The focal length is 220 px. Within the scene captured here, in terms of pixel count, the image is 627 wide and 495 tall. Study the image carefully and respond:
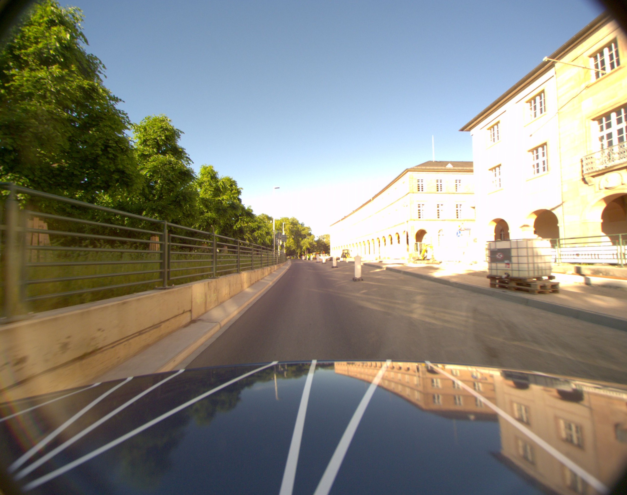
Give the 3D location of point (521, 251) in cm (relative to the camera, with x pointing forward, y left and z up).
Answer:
(587, -551, -3)

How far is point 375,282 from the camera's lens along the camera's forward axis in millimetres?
10492

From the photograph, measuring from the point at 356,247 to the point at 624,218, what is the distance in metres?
50.7

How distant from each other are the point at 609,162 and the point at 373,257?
29.4 meters

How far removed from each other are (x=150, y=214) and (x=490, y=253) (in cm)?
1581

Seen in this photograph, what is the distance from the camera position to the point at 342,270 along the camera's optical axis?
1686cm

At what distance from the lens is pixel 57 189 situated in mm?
8599

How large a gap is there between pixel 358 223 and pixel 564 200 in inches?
1865

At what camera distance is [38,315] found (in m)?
2.15

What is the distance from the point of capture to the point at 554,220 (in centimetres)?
1678

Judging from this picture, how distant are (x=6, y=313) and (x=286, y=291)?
285 inches

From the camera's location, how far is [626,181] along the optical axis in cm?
1089

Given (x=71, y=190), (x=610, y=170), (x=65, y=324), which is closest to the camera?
(x=65, y=324)

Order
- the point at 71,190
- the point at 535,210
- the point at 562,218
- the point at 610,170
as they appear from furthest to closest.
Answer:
the point at 535,210 → the point at 562,218 → the point at 610,170 → the point at 71,190

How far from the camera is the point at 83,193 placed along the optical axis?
875 cm

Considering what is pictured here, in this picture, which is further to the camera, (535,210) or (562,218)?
(535,210)

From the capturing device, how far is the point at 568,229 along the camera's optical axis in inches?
526

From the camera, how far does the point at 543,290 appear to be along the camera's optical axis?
5.66 meters

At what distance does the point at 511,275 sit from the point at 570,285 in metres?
5.49

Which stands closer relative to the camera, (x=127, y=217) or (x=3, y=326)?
(x=3, y=326)

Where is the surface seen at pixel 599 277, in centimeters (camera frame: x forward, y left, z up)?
(836, -1081, -104)

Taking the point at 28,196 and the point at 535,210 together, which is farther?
the point at 535,210

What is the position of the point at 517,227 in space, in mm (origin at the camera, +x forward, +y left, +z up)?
(16730, -15366, 1747)
